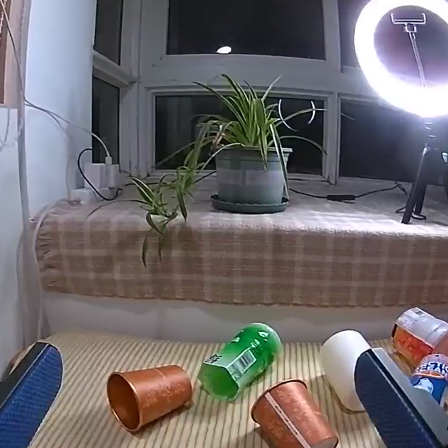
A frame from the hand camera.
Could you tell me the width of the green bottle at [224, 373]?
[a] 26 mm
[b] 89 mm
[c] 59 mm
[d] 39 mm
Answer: [c] 59 mm
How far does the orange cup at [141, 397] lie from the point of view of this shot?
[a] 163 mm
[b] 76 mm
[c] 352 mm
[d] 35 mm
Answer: [c] 352 mm
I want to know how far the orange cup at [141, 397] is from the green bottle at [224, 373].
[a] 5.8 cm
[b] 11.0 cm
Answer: [b] 11.0 cm
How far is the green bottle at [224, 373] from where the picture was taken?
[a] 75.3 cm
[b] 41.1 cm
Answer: [b] 41.1 cm
